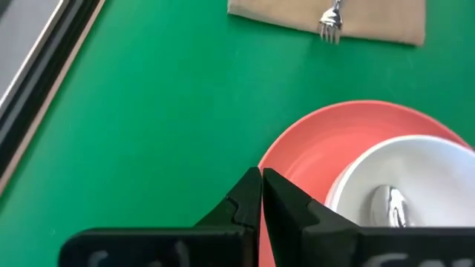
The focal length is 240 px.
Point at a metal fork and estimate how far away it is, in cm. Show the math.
Position in the image: (330, 21)
Edges: (319, 21), (342, 21)
Size in pixels = 342 - 319 = 23 px
Physical size ≈ 2.8 cm
Distance from the camera = focal length × physical size / size in pixels = 240 × 2.8 / 23 = 29.2 cm
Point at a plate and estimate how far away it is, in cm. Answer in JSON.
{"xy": [330, 136], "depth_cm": 26.7}
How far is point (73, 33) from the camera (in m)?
0.28
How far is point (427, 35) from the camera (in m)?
0.30
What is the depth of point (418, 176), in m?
0.23
